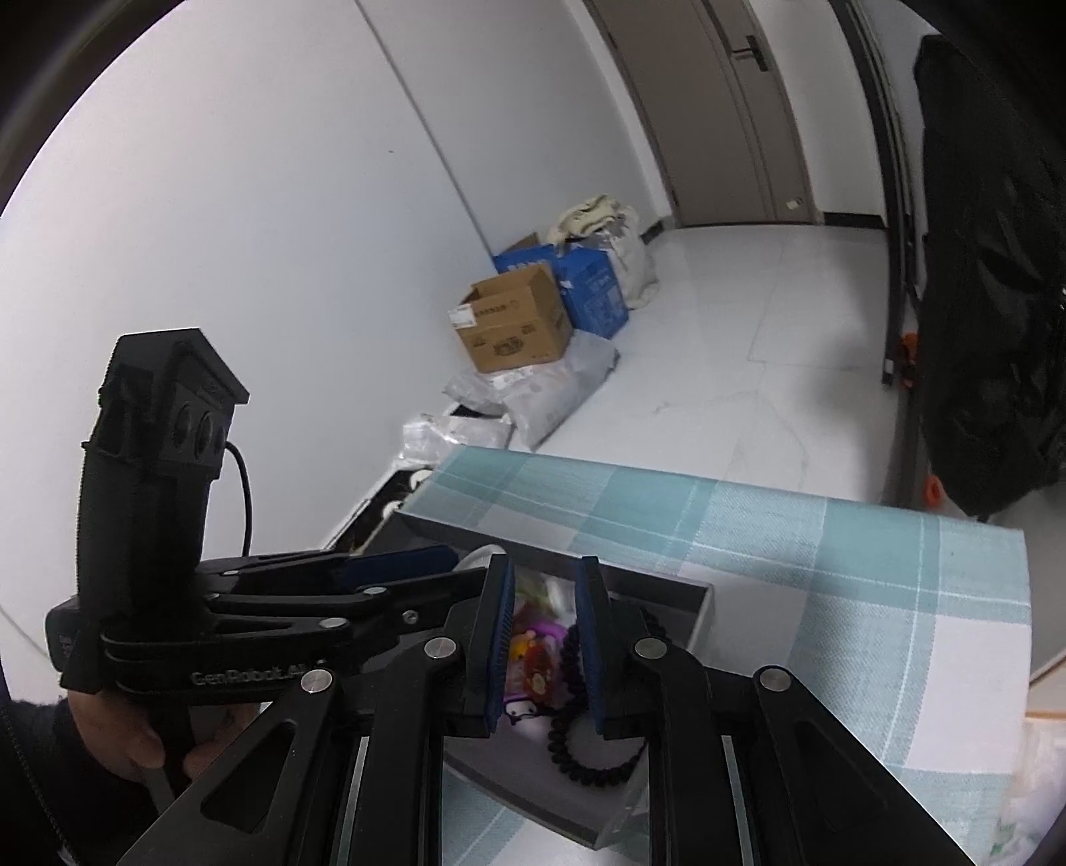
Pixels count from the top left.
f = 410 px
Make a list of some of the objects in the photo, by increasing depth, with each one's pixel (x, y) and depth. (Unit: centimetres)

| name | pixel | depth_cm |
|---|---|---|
| gray tray | [514, 767] | 15.0 |
| colorful small toy | [533, 674] | 15.7 |
| black beaded bracelet | [577, 705] | 16.1 |
| brown cardboard box | [514, 319] | 99.9 |
| clear plastic bag | [537, 398] | 100.0 |
| clear plastic bag | [428, 439] | 103.0 |
| blue cardboard box | [586, 280] | 114.4 |

